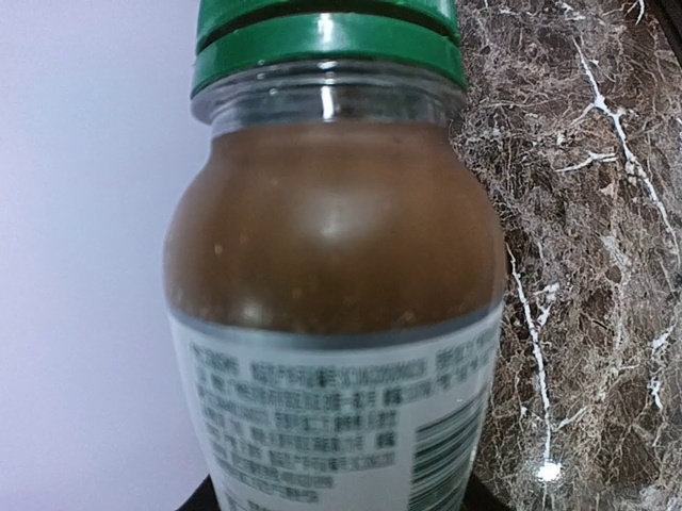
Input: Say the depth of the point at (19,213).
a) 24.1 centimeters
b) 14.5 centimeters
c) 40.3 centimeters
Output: c) 40.3 centimeters
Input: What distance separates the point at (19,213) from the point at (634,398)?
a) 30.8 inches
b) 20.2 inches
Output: a) 30.8 inches
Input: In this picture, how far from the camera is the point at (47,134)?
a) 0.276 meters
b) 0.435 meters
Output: b) 0.435 meters
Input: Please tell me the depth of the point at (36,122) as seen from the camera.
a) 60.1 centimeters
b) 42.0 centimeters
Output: b) 42.0 centimeters
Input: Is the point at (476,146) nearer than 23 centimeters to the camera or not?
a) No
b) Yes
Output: a) No
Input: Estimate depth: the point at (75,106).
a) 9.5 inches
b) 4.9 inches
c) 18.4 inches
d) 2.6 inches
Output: c) 18.4 inches
